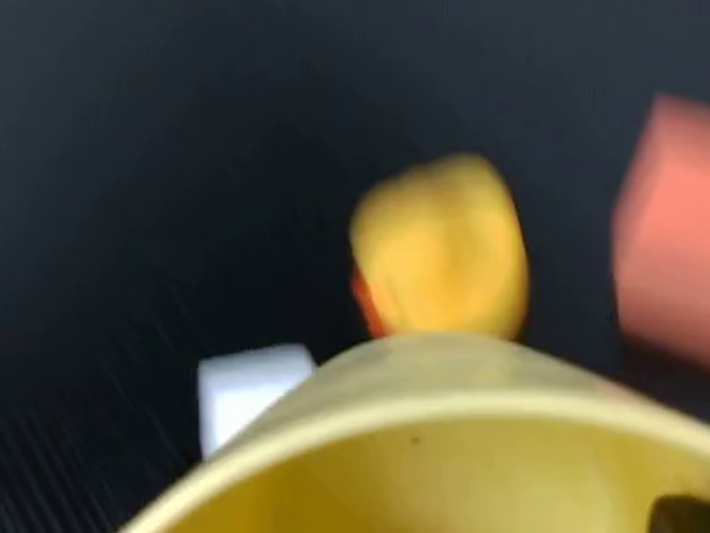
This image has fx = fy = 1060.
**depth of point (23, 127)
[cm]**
approx. 42.1 cm

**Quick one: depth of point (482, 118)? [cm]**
approx. 38.9 cm

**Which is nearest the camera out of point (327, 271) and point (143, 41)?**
point (327, 271)

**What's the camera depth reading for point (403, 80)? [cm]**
approx. 40.3 cm

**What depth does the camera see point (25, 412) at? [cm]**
approx. 36.2 cm

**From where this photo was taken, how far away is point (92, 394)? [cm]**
approx. 36.1 cm

